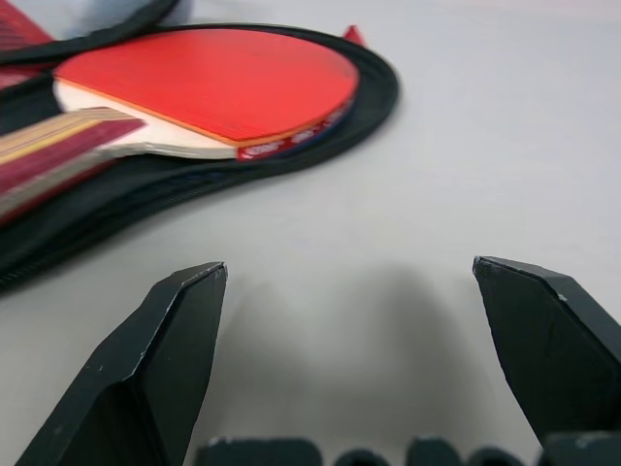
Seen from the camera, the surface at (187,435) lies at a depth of 0.07 metres.
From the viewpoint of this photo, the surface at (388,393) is 0.10 metres away.
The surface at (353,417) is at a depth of 0.10 metres.
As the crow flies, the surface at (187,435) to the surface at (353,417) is 0.04 metres.
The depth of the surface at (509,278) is 0.09 metres.
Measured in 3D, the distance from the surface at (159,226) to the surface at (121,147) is 0.03 metres.
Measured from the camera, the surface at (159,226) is 0.14 metres away.
